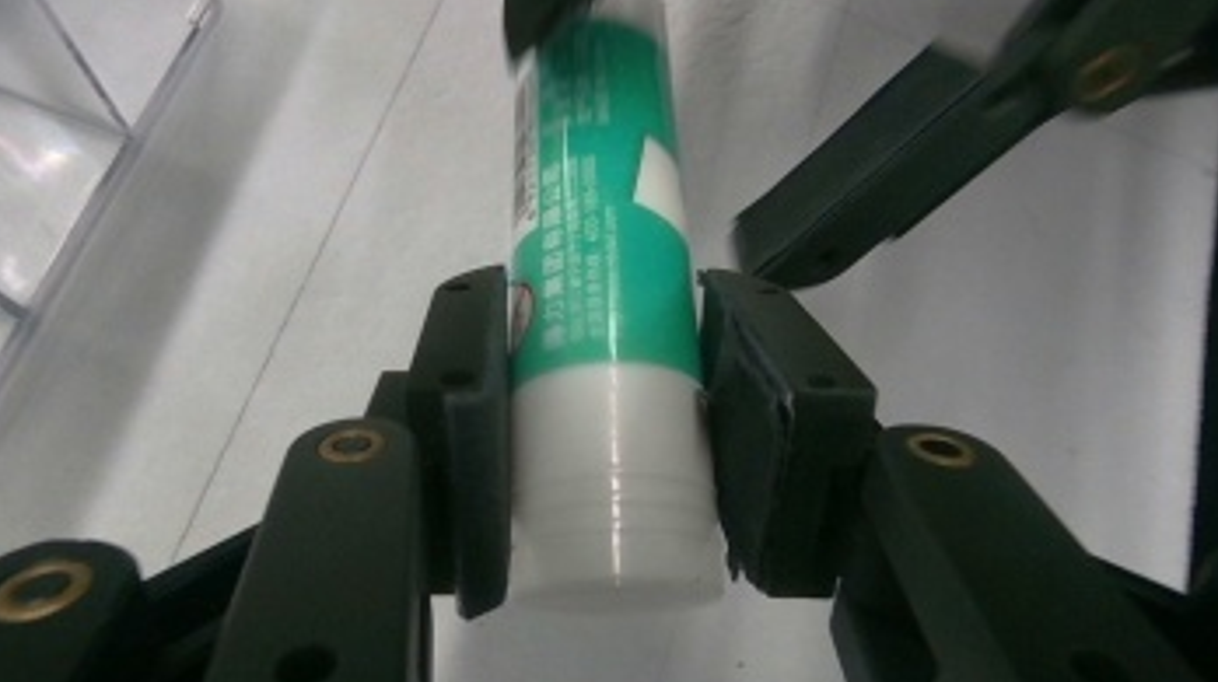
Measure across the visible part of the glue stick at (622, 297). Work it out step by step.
Actual size ~ 2.0 cm
Edge pixels: (516, 297), (691, 297)
Size in pixels = 691 - 516 = 175 px
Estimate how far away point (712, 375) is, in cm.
8.6
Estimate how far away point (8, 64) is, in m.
0.155
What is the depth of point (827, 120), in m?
0.183
